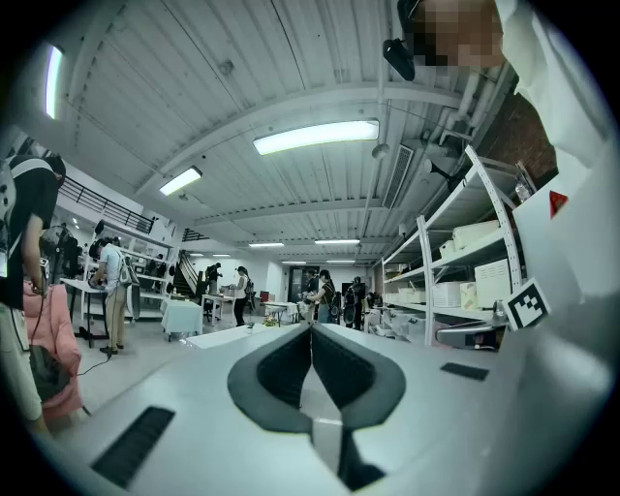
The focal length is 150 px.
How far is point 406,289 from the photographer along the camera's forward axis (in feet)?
6.042

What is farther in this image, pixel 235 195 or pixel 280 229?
pixel 280 229

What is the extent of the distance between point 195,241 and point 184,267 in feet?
4.674

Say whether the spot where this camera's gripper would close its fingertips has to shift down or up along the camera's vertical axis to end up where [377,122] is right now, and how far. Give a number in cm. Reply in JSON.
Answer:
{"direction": "up", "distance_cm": 117.0}

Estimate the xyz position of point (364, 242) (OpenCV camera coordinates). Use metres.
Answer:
(1.729, -0.253, 4.396)

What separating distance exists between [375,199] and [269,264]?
4.118 meters

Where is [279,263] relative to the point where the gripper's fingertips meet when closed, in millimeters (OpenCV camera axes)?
(-1197, 476, 5626)

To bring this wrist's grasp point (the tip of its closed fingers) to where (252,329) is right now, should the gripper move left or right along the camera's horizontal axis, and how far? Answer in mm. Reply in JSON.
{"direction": "left", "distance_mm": 469}

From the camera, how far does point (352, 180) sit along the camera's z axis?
7.278 feet

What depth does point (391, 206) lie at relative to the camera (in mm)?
2292

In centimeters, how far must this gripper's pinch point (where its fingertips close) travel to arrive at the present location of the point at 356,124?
152.0

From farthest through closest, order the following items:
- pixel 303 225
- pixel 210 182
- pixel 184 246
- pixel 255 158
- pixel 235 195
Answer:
pixel 184 246, pixel 303 225, pixel 235 195, pixel 210 182, pixel 255 158

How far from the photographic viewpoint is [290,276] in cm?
572.4

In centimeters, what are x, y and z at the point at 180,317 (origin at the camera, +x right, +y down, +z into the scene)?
(-227.6, 118.0, 195.7)

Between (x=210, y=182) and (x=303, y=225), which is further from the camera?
(x=303, y=225)

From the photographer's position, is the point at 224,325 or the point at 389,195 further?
the point at 224,325

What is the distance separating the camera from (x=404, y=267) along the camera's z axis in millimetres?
2365

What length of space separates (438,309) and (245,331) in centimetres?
179.4

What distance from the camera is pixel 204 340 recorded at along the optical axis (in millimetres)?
734

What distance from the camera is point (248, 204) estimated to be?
3.091 meters

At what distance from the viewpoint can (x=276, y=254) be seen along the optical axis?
5.504 m

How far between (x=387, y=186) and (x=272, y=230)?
3.314 meters

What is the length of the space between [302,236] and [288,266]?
1.579 meters

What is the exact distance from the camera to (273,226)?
414.0 cm

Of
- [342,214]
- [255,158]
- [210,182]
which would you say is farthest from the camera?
[342,214]

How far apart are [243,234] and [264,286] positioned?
195.7cm

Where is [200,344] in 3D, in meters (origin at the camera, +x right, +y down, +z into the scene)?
(-0.654, 0.562, 0.664)
